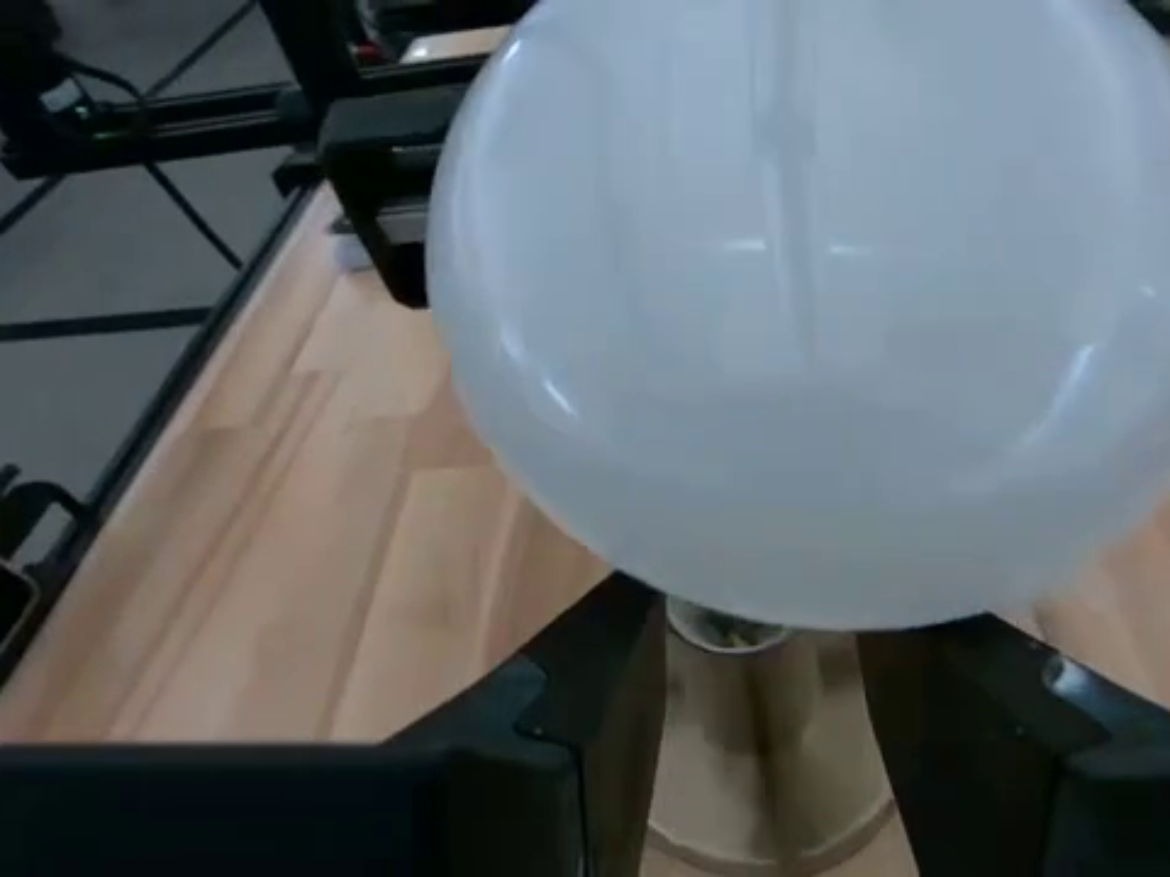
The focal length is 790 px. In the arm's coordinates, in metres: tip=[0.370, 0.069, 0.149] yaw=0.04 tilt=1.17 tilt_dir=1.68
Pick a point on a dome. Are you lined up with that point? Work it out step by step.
Dome: pixel (844, 291)
Going straight down, the gripper lands at: (764, 579)
Offset right in the picture ≈ 0.012 m
Offset up in the picture ≈ -0.003 m
Picture right, in the arm's axes = (cos(yaw), sin(yaw)) = (cos(0.04), sin(0.04)) = (0.999, 0.040)
Picture up, in the arm's axes = (-sin(yaw), cos(yaw)) = (-0.040, 0.999)
Move = offset right × picture right + offset up × picture up = 0.012 × (0.999, 0.040) + (-0.003) × (-0.040, 0.999) = (0.012, -0.003) m
New position = tip + move = (0.370, 0.069) + (0.012, -0.003) = (0.382, 0.066) m
Length of the move = √(0.012² + (-0.003)²) = 0.012 m
Lined up (within 0.02 m)? 0.012 < 0.02, so yes
